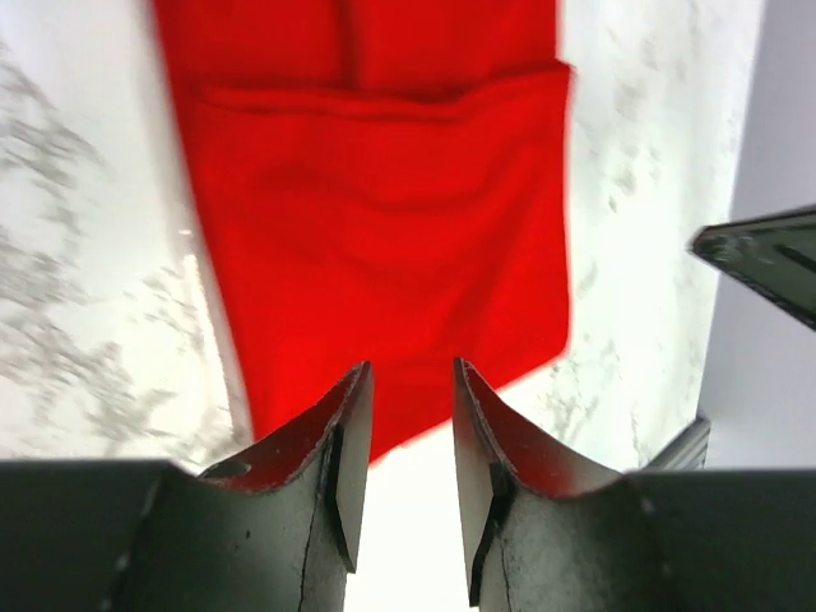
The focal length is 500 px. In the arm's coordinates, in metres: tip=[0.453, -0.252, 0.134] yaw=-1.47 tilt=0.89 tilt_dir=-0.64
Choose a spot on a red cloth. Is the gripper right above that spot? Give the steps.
Red cloth: at (372, 140)
Where the gripper would land: (265, 303)
Gap right in the picture ≈ 0.056 m
Gap up in the picture ≈ 0.071 m
Picture right, in the arm's axes = (cos(yaw), sin(yaw)) = (cos(-1.47), sin(-1.47)) = (0.101, -0.995)
Picture up, in the arm's axes = (-sin(yaw), cos(yaw)) = (0.995, 0.101)
Move = gap right × picture right + gap up × picture up = 0.056 × (0.101, -0.995) + 0.071 × (0.995, 0.101) = (0.076, -0.049) m
Target = tip + move = (0.453, -0.252) + (0.076, -0.049) = (0.529, -0.301) m
Distance to move = √(0.076² + (-0.049)²) = 0.090 m
Lined up (within 0.02 m)? 0.090 ≥ 0.02, so no
